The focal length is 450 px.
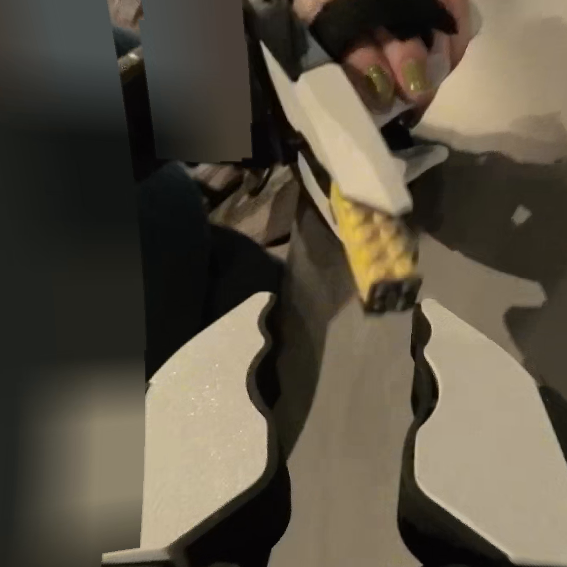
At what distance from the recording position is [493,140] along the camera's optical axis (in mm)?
249

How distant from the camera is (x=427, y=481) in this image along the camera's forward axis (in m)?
0.07

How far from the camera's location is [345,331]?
0.29 metres

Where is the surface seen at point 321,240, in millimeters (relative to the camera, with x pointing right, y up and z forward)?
(35, 30, 362)

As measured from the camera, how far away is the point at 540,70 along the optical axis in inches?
9.55

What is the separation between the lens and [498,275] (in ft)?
0.68

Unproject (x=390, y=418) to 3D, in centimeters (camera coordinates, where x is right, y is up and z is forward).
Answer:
(5.9, -7.4, 22.5)

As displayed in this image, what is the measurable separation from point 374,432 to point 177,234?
0.21 metres

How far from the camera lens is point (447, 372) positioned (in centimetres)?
9.0

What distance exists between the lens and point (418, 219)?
0.28 metres

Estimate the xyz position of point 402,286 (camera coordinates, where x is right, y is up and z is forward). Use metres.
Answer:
(0.036, -0.002, 0.127)

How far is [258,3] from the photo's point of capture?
6.72 inches

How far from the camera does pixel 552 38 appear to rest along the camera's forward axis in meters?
0.24
